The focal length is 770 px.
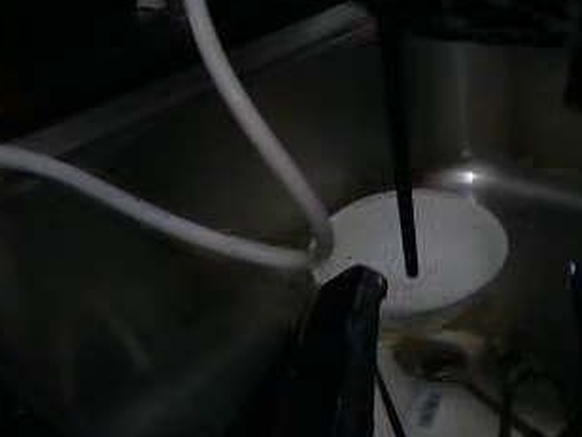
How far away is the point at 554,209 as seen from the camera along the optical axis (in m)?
0.62

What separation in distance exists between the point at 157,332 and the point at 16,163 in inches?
5.44

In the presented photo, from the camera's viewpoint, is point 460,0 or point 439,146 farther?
point 439,146

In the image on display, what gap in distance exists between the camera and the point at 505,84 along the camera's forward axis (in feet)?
2.05

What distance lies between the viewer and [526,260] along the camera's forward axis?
0.59m

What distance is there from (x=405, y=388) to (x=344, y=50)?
0.25 m

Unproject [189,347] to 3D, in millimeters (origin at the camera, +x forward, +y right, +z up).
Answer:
(523, -63, -82)

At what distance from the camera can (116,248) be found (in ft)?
1.53

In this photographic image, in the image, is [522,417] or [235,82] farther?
[522,417]

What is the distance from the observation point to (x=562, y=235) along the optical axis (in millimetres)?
606

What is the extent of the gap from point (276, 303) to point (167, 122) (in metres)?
0.15

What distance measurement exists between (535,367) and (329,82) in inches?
9.87

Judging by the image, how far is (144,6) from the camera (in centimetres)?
50.7

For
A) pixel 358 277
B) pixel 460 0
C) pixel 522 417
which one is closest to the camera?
pixel 358 277

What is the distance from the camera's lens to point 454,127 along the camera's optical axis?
64.6 centimetres

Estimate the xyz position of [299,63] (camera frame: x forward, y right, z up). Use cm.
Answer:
(54.8, 0.6, 11.1)

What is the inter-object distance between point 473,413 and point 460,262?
112mm

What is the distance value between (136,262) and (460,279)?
0.22m

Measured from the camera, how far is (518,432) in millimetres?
465

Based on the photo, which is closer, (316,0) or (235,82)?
(235,82)

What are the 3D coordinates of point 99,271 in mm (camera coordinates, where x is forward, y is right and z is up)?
(462, -106, -29)

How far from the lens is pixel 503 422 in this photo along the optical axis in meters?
0.47

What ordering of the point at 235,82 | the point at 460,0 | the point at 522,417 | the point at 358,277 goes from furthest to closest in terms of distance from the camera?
the point at 522,417 > the point at 235,82 > the point at 460,0 > the point at 358,277
